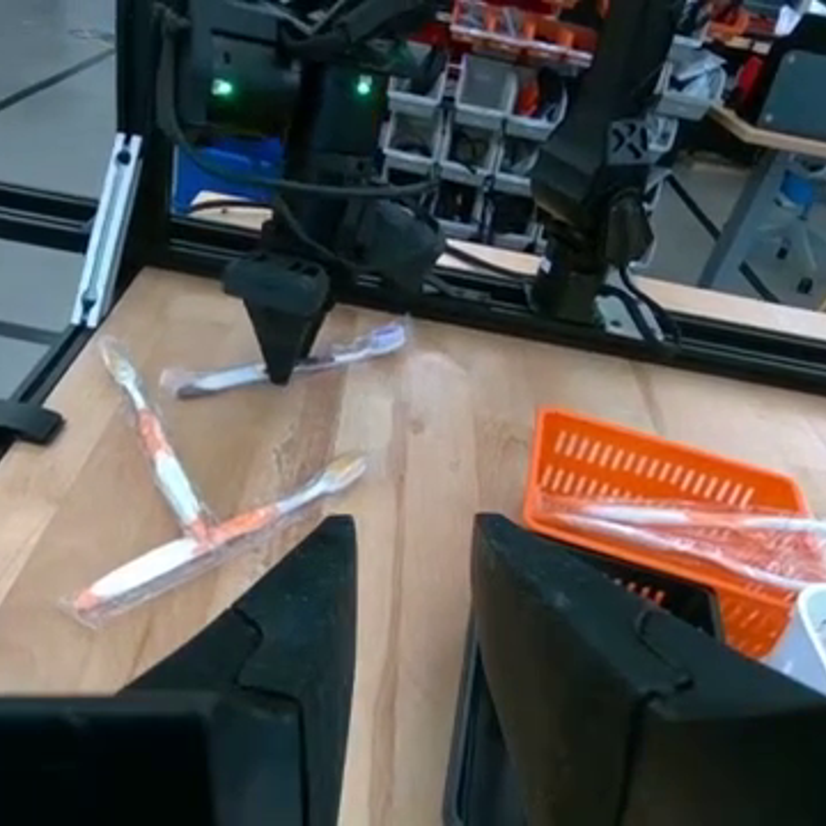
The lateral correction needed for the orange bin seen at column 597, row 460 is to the right.
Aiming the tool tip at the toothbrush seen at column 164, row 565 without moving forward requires 97 mm to the left and 142 mm down.
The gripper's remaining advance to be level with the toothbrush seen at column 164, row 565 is 219 mm.
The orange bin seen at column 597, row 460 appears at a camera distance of 442 mm.
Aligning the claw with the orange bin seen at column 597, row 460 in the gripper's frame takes 143 mm to the right and 124 mm down.
